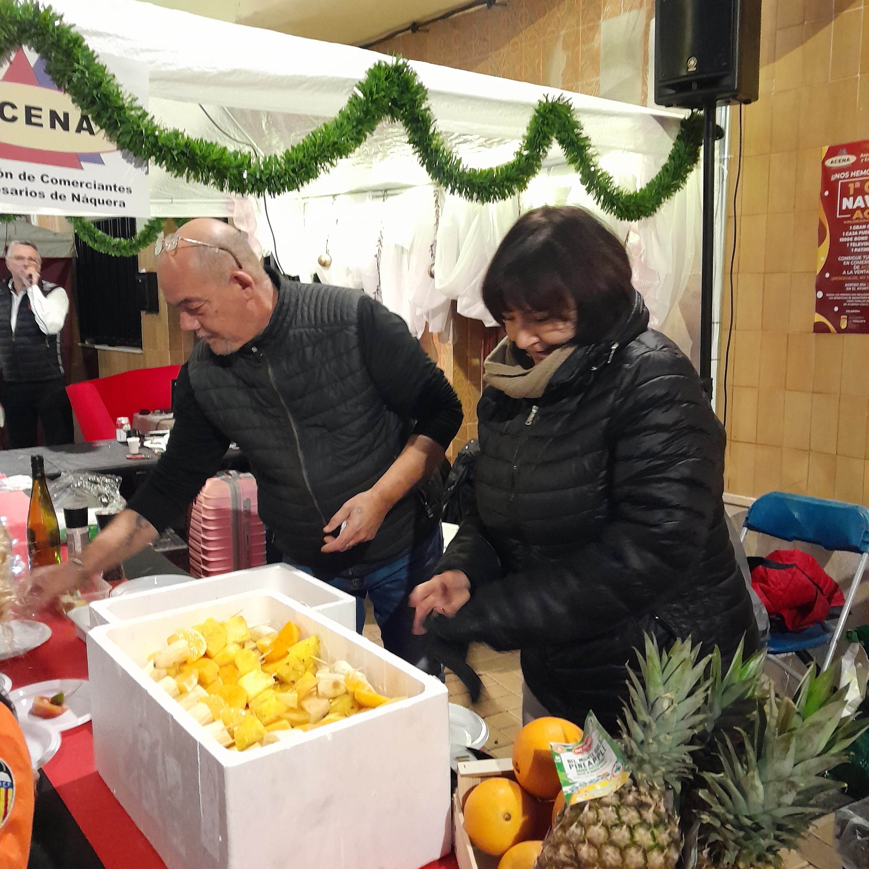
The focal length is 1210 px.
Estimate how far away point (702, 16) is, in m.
3.83
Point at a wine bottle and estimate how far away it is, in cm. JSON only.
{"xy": [42, 520], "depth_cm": 300.1}
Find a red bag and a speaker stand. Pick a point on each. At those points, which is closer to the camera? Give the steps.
Red bag: at (794, 589), depth ≈ 358.8 cm
Speaker stand: at (708, 246), depth ≈ 407.3 cm
Comparison: 358.8 < 407.3
Closer to the camera: red bag
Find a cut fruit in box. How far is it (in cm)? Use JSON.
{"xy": [259, 683], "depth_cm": 211.4}
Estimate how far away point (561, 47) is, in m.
5.00
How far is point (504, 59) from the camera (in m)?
5.34
